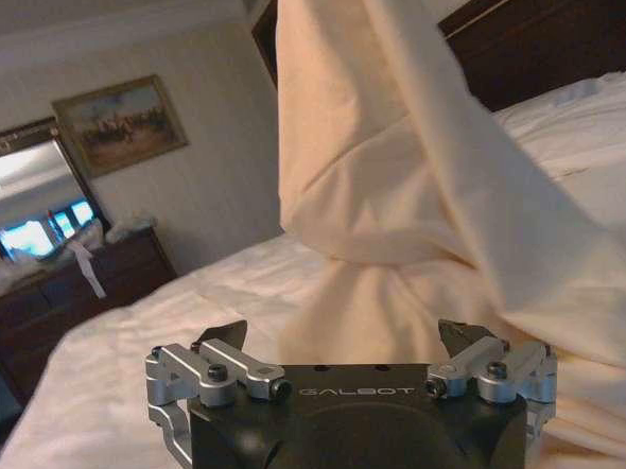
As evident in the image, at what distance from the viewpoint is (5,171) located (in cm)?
295.9

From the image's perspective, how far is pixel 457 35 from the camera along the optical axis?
201.4 cm

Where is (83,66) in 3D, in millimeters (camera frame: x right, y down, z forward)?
(-1769, -1297, 3226)

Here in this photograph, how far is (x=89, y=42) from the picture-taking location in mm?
3248

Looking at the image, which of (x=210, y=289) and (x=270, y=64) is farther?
(x=270, y=64)

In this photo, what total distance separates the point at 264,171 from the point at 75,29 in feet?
5.953

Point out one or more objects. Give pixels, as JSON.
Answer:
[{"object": "clothes", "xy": [404, 185]}]

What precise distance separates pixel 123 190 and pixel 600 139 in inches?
129.43

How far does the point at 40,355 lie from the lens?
263.3cm

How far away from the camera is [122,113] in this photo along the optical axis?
333.4cm

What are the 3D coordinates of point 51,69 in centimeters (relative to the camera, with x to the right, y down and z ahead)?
(-195.5, -123.5, 313.3)

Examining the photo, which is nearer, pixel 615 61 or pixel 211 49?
pixel 615 61

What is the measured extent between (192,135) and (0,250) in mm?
1631

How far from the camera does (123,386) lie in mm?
654

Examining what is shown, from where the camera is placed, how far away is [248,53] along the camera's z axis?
382.5 cm

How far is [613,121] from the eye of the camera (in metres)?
0.746

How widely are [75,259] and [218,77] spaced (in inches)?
76.64

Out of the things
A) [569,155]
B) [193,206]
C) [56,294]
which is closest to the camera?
[569,155]
